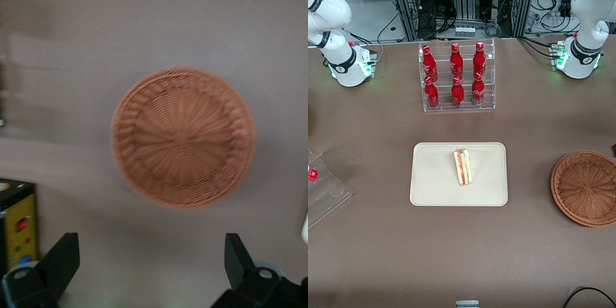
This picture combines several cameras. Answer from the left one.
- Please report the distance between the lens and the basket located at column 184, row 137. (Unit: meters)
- About 0.550 meters.
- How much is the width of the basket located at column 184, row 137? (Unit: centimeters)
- Approximately 29.1 centimeters.
